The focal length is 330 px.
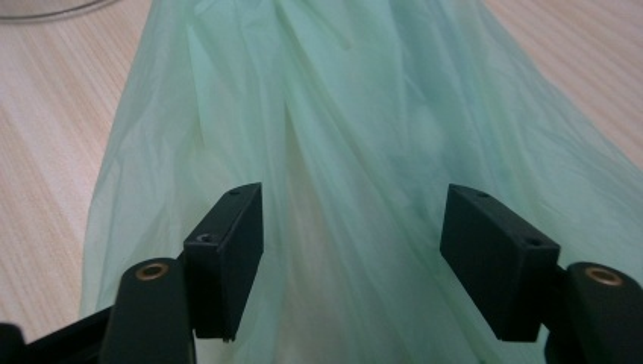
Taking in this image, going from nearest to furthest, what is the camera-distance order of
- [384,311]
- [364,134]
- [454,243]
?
[454,243] → [384,311] → [364,134]

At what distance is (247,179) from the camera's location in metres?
0.123

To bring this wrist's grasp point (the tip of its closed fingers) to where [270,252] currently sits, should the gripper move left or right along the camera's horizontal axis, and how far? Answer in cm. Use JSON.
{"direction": "left", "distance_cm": 2.6}

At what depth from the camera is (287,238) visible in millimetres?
117

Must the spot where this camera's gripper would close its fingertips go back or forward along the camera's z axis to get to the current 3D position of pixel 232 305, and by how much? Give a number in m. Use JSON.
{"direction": "back", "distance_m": 0.043}

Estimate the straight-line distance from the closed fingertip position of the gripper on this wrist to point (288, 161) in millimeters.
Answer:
29

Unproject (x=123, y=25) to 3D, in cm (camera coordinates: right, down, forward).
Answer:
(-8.7, -6.9, 14.5)

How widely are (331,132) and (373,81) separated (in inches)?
1.20

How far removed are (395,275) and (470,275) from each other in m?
0.036

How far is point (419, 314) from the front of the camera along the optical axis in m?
0.110

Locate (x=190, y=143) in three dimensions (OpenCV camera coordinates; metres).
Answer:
(-0.051, -0.015, 0.128)

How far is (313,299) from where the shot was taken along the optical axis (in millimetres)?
111

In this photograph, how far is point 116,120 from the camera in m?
0.130

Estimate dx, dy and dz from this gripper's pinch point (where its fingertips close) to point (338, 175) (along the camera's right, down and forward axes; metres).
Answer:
(-0.002, -0.009, 0.013)

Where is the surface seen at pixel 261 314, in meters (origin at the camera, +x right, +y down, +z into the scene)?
(-0.020, 0.044, 0.109)

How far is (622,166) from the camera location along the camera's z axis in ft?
0.424

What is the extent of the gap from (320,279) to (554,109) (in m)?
0.119

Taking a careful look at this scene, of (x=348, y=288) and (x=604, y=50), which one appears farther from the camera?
(x=604, y=50)

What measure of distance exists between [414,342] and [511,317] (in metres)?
0.046

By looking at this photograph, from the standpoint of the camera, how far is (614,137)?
0.133 meters

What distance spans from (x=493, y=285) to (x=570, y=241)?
0.070 metres

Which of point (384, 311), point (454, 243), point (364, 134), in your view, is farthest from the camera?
point (364, 134)

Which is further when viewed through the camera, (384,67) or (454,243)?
(384,67)

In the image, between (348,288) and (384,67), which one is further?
(384,67)

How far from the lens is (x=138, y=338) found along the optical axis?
47mm

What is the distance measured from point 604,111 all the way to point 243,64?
153mm

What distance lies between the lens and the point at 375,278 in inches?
4.49
